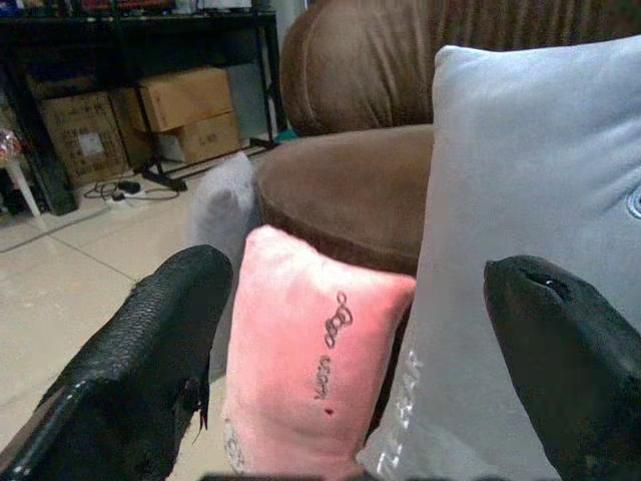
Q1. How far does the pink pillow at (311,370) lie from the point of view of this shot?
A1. 46.9 cm

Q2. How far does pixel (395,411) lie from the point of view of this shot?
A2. 38.0 cm

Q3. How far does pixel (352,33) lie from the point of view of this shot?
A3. 85.1 cm

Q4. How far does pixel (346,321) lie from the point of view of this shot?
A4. 45.0 cm

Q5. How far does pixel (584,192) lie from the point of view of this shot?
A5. 24.3 cm

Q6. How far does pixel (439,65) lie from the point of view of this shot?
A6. 34.9 cm

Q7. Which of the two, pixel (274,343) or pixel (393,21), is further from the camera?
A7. pixel (393,21)

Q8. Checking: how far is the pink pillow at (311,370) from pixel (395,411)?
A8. 12.0 cm

